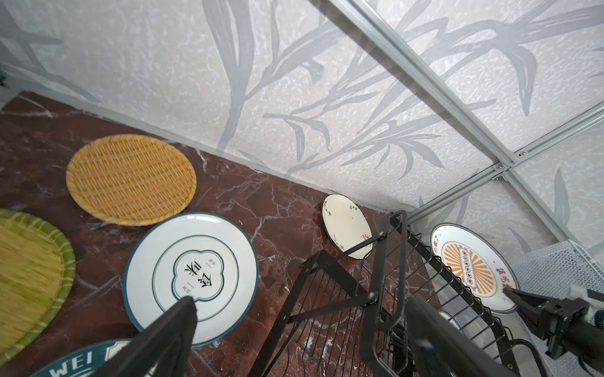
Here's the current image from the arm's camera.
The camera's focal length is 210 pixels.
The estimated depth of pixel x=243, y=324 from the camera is 14.2 in.
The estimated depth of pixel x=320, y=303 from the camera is 18.3 in.
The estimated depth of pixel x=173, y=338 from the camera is 3.2 in.
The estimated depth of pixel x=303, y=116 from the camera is 20.1 in.
